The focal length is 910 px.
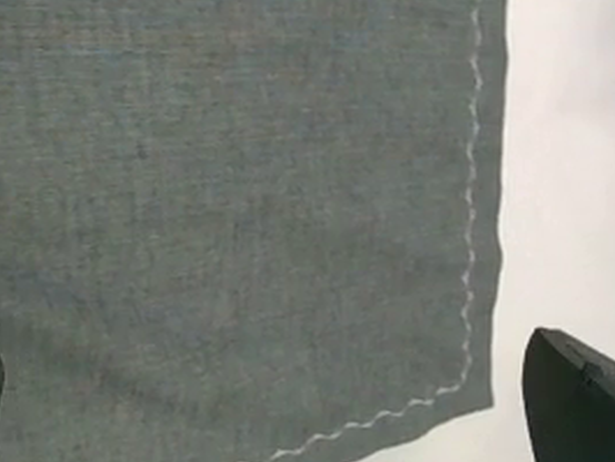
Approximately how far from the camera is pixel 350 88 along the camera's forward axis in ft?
1.34

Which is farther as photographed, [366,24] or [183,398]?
[366,24]

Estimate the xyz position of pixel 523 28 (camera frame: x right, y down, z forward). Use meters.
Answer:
(0.113, -0.106, 0.479)

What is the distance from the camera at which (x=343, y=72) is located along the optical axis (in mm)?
405

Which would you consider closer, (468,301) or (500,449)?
(468,301)

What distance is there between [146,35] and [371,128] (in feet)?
0.41

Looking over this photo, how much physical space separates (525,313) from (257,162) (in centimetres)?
21.6

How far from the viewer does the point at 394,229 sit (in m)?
0.44

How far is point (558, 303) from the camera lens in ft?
1.77

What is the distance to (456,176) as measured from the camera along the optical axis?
464 millimetres

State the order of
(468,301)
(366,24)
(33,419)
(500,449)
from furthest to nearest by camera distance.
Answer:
(500,449)
(468,301)
(366,24)
(33,419)

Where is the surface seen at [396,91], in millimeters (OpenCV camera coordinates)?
(42, -66, 428)

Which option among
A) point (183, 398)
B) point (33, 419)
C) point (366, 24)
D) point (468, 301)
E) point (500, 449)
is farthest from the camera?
point (500, 449)

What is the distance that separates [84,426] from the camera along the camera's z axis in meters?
0.35

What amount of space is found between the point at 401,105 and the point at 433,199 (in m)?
0.05

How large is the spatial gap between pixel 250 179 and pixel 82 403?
0.373ft

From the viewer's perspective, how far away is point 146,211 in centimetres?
35.1

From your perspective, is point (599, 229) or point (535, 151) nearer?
point (535, 151)

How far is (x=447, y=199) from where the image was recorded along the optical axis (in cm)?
46.2

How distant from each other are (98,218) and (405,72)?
0.17 metres

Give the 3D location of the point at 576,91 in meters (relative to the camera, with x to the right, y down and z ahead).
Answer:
(0.152, -0.079, 0.517)

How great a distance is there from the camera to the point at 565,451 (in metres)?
0.13

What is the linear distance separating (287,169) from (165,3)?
0.09 metres
